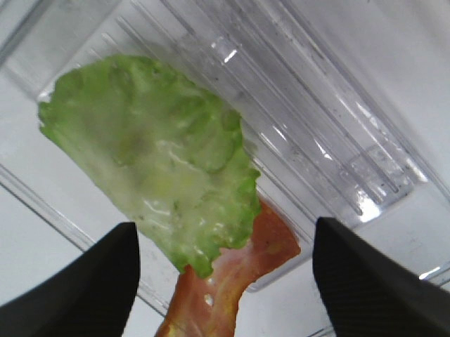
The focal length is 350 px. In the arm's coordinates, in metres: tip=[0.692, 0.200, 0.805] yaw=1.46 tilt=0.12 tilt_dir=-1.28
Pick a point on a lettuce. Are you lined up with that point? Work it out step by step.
Lettuce: pixel (155, 140)
Spot straight below the gripper: (233, 182)
Error right in the image ~ -0.034 m
Error up in the image ~ 0.021 m
Image right, in the arm's axes = (cos(yaw), sin(yaw)) = (cos(1.46), sin(1.46)) = (0.111, 0.994)
Image up, in the arm's axes = (-sin(yaw), cos(yaw)) = (-0.994, 0.111)
Move = error right * image right + error up * image up = -0.034 * (0.111, 0.994) + 0.021 * (-0.994, 0.111) = (-0.025, -0.031) m
Goal = tip + move = (0.692, 0.200) + (-0.025, -0.031) = (0.667, 0.169) m
Distance to move = sqrt((-0.025)**2 + (-0.031)**2) = 0.040 m
Lined up (within 0.02 m)? 0.040 >= 0.02, so no
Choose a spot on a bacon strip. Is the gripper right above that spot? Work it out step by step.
Bacon strip: pixel (204, 307)
Spot straight below the gripper: (233, 182)
Error right in the image ~ -0.011 m
Error up in the image ~ -0.070 m
Image right, in the arm's axes = (cos(yaw), sin(yaw)) = (cos(1.46), sin(1.46)) = (0.111, 0.994)
Image up, in the arm's axes = (-sin(yaw), cos(yaw)) = (-0.994, 0.111)
Move = error right * image right + error up * image up = -0.011 * (0.111, 0.994) + (-0.070) * (-0.994, 0.111) = (0.068, -0.019) m
Goal = tip + move = (0.692, 0.200) + (0.068, -0.019) = (0.760, 0.181) m
Distance to move = sqrt(0.068**2 + (-0.019)**2) = 0.071 m
Lined up (within 0.02 m)? 0.071 >= 0.02, so no
